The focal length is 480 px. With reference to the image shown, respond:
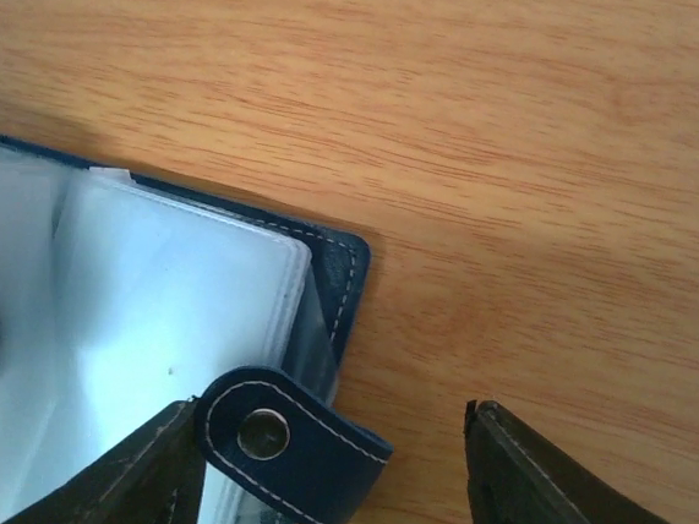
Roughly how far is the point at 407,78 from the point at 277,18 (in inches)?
1.36

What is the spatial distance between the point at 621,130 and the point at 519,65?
25mm

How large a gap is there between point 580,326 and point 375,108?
0.064m

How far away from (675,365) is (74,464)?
131 millimetres

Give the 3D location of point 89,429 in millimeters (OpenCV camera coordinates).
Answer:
(-59, 38, 106)

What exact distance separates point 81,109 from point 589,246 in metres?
0.127

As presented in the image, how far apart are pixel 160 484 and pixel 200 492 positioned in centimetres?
1.5

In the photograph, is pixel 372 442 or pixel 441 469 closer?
pixel 372 442

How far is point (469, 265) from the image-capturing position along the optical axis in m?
0.105

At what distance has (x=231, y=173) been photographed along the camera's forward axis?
114mm

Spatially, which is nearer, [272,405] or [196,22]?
[272,405]

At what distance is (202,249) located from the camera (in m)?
0.102

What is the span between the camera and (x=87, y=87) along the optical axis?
0.397 ft

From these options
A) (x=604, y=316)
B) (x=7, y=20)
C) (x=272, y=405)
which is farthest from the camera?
(x=7, y=20)

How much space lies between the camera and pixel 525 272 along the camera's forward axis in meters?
0.103

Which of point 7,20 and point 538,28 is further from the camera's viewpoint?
point 7,20

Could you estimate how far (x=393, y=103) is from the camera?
0.108 metres

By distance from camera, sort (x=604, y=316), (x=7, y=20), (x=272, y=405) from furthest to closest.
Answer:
1. (x=7, y=20)
2. (x=604, y=316)
3. (x=272, y=405)

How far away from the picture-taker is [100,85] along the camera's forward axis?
0.395ft

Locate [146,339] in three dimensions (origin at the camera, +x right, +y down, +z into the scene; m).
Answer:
(-0.044, 0.017, 0.104)

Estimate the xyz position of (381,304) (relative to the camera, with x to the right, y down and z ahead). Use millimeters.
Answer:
(7, 9, 108)

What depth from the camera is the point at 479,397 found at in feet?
0.345

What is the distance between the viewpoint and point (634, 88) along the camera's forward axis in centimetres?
10.0
